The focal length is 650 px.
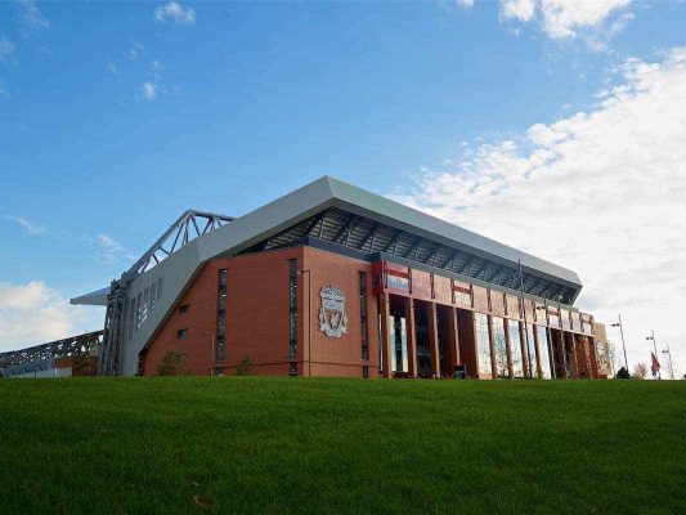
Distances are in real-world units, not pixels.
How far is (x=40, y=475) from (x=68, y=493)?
984mm

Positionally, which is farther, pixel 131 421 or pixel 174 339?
pixel 174 339

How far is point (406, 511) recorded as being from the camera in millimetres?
10248

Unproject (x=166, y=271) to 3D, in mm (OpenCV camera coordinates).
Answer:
(-21076, 1624, 77664)

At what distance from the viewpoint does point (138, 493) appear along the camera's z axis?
10.1 m

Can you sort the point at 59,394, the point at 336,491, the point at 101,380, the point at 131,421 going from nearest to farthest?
the point at 336,491 < the point at 131,421 < the point at 59,394 < the point at 101,380

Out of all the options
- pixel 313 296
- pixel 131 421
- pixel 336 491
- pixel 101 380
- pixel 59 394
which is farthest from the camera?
pixel 313 296

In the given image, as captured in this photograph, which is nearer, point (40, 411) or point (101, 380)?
point (40, 411)

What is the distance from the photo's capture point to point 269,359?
62520 millimetres

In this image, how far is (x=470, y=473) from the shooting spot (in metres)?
12.3

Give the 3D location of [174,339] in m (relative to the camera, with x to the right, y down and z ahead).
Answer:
(-18.95, 9.19, 73.00)

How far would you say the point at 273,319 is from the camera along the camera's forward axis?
6380 cm

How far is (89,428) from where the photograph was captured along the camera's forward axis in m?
14.0

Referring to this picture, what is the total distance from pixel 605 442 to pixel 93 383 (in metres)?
17.2

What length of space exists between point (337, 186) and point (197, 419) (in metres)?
50.4

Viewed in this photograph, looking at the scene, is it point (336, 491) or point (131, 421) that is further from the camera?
point (131, 421)

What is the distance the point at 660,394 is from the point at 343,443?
17806 millimetres

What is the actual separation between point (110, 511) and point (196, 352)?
6080 centimetres

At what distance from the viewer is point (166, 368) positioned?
5624cm

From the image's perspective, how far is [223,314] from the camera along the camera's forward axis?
6762cm

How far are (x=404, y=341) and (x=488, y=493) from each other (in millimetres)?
64155

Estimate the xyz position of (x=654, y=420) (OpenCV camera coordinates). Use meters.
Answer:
(9.05, 4.74, 18.61)

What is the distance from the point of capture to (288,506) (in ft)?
33.2
